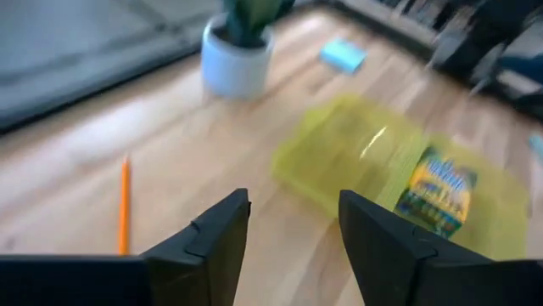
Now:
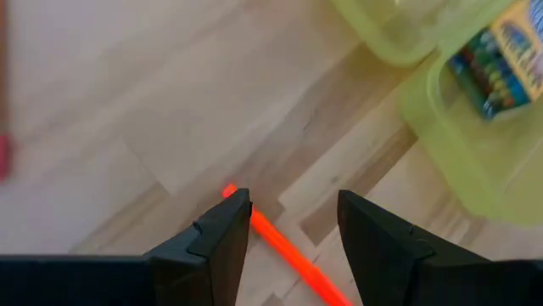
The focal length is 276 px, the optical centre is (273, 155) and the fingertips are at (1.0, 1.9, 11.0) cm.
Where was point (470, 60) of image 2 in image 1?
[410, 207]
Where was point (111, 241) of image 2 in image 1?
out of view
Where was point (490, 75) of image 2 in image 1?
[428, 213]
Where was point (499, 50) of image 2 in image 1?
[422, 198]
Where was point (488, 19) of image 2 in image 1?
[406, 183]
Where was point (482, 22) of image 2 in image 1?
[403, 185]
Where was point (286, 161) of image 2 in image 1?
out of view
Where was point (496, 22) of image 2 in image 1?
[412, 183]
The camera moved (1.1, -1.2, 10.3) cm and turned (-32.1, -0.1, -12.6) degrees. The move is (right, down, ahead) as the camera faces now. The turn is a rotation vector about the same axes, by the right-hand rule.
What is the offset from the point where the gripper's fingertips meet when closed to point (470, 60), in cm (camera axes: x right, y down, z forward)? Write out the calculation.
In image 1: (410, 207)
Lens distortion: small
Without the rotation = (410, 207) rotated by (32.1, 0.1, 12.6) degrees = (416, 79)
Parallax in x = 416 − 470 = -54 px
Pixels from centre = 416 − 273 = 143 px
Depth = (focal length × move right − pixels from centre × move ahead) ÷ parallax = (276 × 1.1 − 143 × 10.3) ÷ (-54) = (303.6 − 1472.9) ÷ (-54) = -1169.3 ÷ (-54) = 21.7 cm
Right of the camera ≈ 15.7 cm
Down from the camera ≈ -7.6 cm
Offset = (right, down, depth) − fingertips = (15.7, -7.6, 21.7) − (1.0, 1.9, 11.0) = (14.7, -9.5, 10.7) cm
Is that point where the fingertips would close? no
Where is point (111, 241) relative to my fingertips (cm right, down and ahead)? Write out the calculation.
In image 1: out of view, so can't triangulate
Depth ≈ 14.0 cm
Right of the camera = (x − centre x) × depth ÷ focal length = (111 − 273) × 14.0 ÷ 276 = -8.2 cm
Down from the camera = (y − centre y) × depth ÷ focal length = (241 − 155) × 14.0 ÷ 276 = 4.4 cm
Offset = (right, down, depth) − fingertips = (-8.2, 4.4, 14.0) − (1.0, 1.9, 11.0) = (-9.2, 2.5, 3.0) cm
Is that point where the fingertips would close? no
